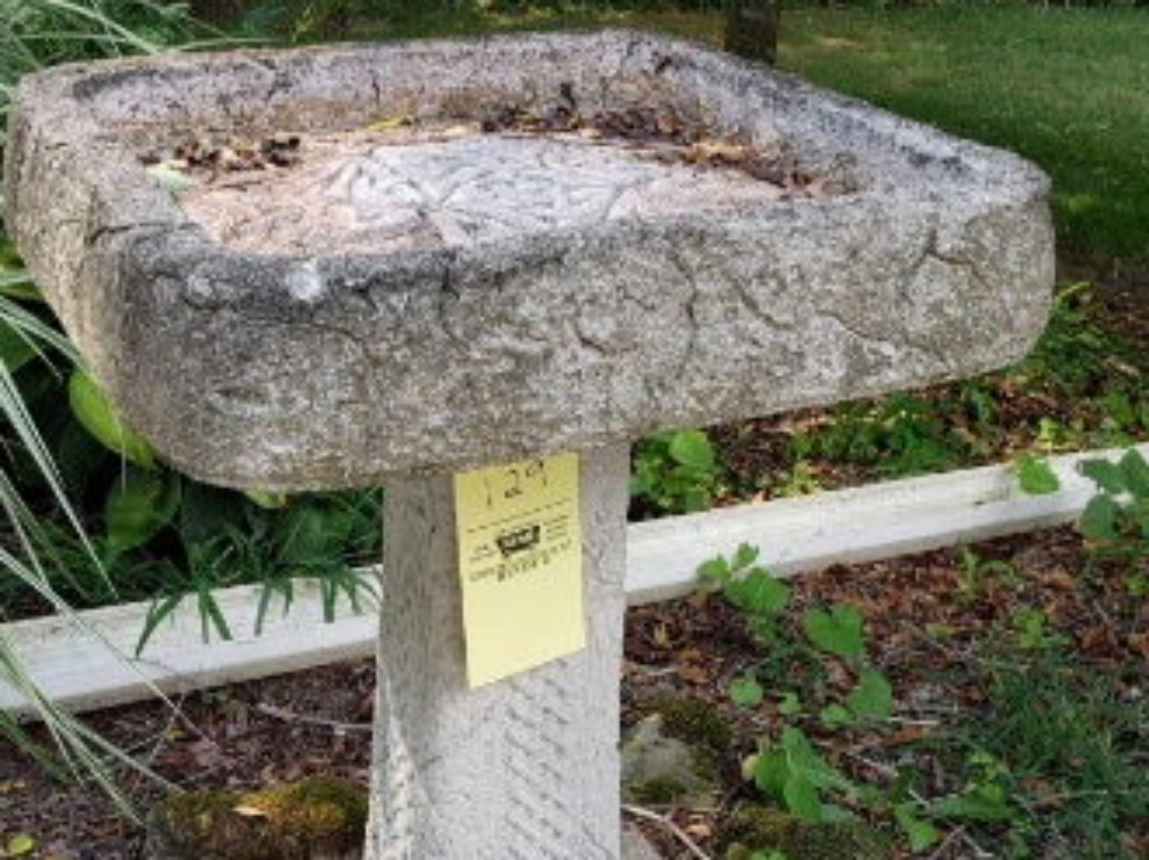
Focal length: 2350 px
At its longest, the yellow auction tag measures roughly 0.12 meters.
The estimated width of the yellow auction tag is 0.07 meters.
